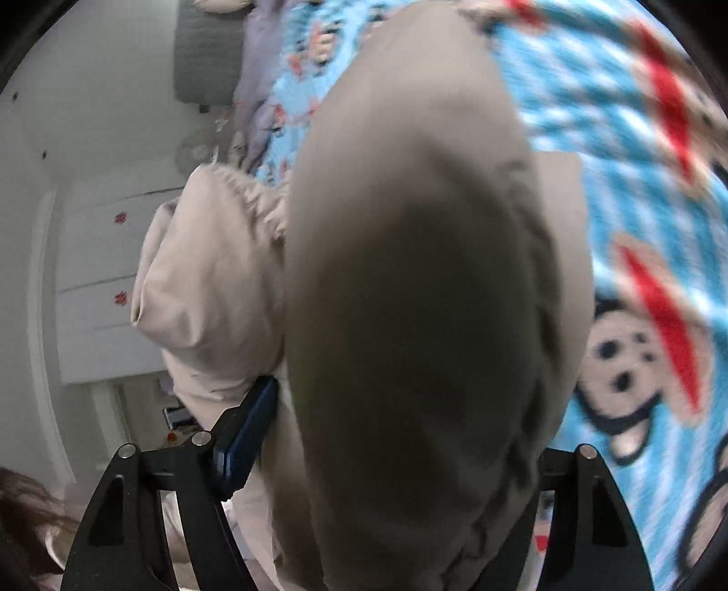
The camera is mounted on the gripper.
Input: Could you estimate how far point x=133, y=192 is from the camera?
Output: 1.56 metres
Input: am i right that point x=282, y=95 is further from camera than point x=167, y=122
Answer yes or no.
Output: no
Input: From the camera, how far is point x=155, y=132?
Output: 1.32 metres
Input: What's the as-the-crow-flies distance from point x=165, y=193 to point x=126, y=283?
Output: 0.76 metres
Input: Let me know the depth of point x=165, y=193.
Output: 1.69 metres
